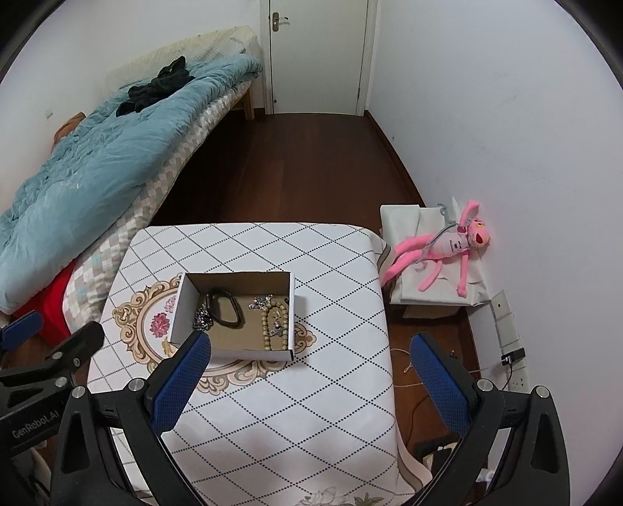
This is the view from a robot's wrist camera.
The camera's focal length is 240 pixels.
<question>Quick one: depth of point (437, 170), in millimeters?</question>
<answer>Roughly 922 mm</answer>
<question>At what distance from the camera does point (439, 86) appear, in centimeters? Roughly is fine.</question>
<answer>Roughly 73 cm</answer>
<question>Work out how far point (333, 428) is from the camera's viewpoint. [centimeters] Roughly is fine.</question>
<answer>Roughly 29 cm</answer>
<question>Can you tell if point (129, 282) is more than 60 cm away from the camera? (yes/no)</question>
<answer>No</answer>
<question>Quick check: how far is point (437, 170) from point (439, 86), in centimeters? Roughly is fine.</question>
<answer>Roughly 42 cm</answer>
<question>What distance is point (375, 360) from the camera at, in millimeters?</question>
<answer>Roughly 344 mm</answer>
